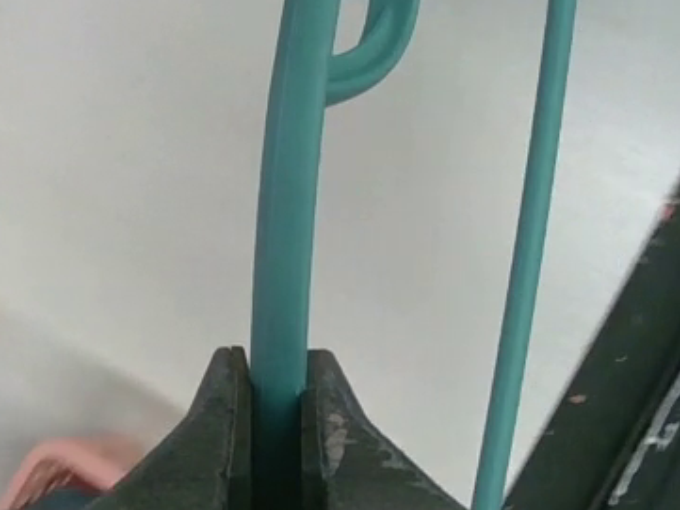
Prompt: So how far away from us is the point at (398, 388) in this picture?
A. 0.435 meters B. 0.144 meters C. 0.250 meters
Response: A

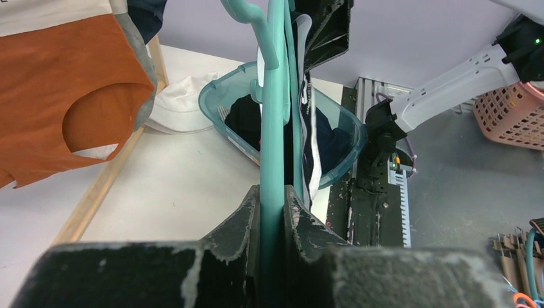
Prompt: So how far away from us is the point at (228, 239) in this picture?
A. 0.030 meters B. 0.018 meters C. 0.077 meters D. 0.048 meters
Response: C

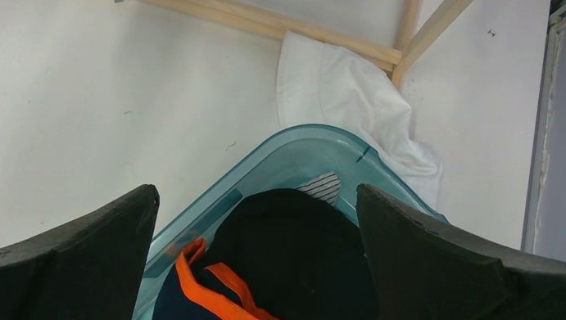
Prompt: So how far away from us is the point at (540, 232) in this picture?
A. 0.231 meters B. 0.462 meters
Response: B

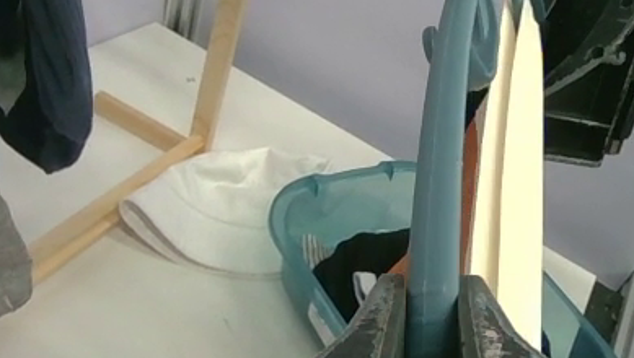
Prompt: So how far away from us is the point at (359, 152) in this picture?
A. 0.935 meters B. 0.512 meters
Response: A

